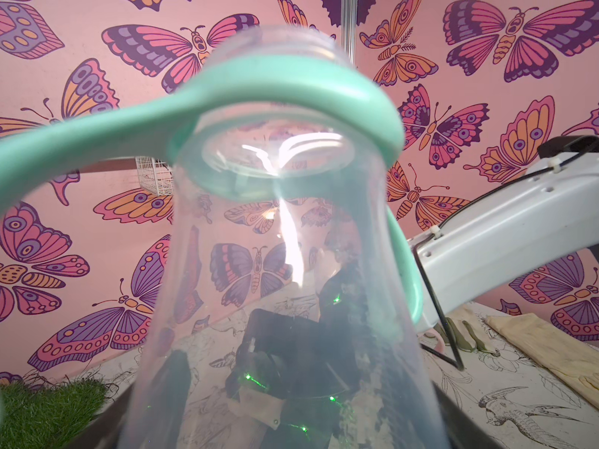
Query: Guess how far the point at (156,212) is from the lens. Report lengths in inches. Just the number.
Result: 21.6
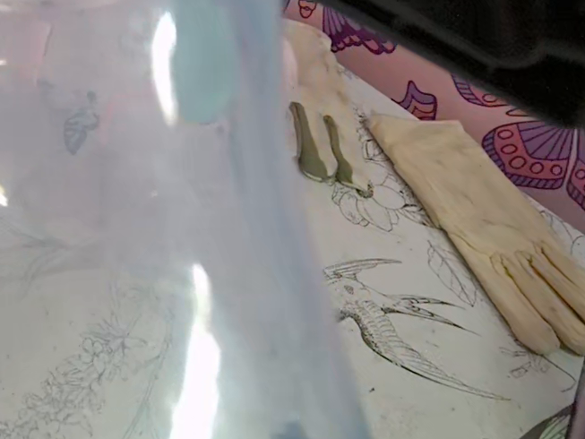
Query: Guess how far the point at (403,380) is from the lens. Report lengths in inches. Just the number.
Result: 21.0
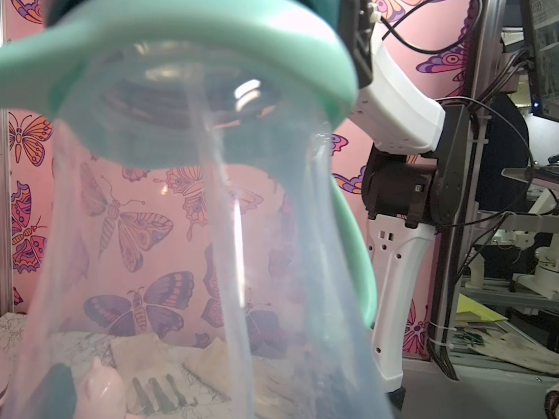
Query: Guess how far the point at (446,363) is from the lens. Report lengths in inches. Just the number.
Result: 29.7
